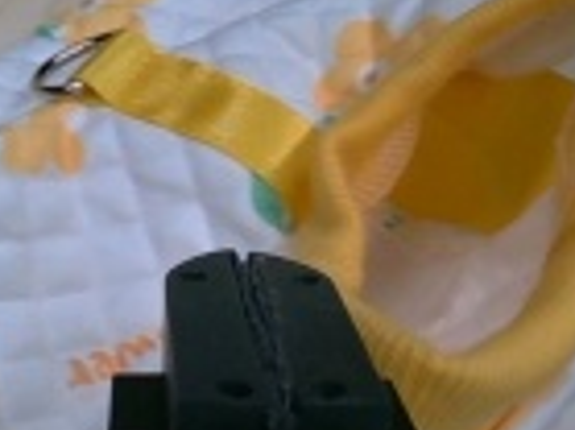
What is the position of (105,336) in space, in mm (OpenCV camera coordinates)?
(-31, 20, 148)

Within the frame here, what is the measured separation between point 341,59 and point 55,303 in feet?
0.256

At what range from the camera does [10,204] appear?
0.154 m

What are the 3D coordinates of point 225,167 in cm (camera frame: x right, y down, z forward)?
(-1.2, -0.9, 16.6)

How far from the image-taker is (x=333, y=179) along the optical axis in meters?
0.153

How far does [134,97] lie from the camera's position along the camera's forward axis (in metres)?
0.170

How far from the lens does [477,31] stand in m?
0.149

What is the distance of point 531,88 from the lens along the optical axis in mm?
162

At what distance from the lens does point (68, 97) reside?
0.170 metres

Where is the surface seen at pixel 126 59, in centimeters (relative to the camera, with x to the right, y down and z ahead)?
(-3.2, -3.0, 17.5)

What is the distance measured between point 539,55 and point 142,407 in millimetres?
104

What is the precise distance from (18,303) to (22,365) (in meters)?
0.011

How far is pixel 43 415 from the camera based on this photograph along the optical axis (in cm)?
14.0

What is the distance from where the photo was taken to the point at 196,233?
161mm

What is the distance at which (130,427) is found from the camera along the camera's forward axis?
81mm
